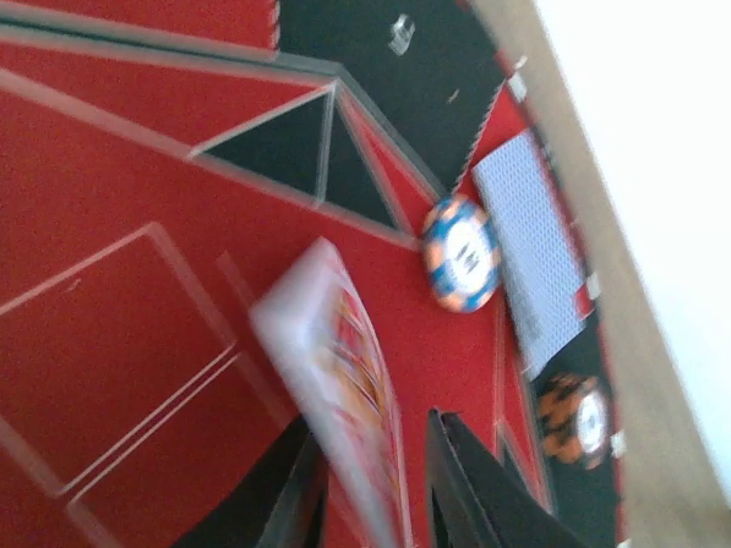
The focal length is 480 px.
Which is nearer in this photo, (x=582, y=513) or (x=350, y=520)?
(x=350, y=520)

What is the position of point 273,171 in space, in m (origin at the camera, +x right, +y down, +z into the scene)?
(-0.026, -0.029, 0.134)

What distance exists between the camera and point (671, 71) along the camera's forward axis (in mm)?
299

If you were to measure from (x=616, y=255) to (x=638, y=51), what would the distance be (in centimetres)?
13.4

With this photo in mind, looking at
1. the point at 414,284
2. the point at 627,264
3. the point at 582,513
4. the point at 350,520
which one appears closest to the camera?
the point at 350,520

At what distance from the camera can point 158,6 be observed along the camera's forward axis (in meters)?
0.115

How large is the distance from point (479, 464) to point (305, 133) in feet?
0.353

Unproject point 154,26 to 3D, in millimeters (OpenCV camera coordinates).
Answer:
(-51, -60, 114)

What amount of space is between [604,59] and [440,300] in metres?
0.244

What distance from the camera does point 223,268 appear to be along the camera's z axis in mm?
119

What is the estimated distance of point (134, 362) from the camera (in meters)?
0.102

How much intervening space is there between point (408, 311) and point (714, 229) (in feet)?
1.009

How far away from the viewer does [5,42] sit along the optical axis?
0.303 ft

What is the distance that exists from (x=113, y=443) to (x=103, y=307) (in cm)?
2.8

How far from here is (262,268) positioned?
0.127 m

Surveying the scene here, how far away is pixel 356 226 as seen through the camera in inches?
6.05

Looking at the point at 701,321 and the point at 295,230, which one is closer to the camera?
the point at 295,230

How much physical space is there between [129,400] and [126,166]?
0.167 ft

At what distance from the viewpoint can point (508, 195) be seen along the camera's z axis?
209mm

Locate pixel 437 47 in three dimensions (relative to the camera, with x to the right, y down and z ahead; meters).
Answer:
(0.031, -0.096, 0.200)

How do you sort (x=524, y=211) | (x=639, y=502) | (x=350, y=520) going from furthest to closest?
1. (x=639, y=502)
2. (x=524, y=211)
3. (x=350, y=520)

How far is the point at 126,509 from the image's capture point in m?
0.098

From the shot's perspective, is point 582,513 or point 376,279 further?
point 582,513
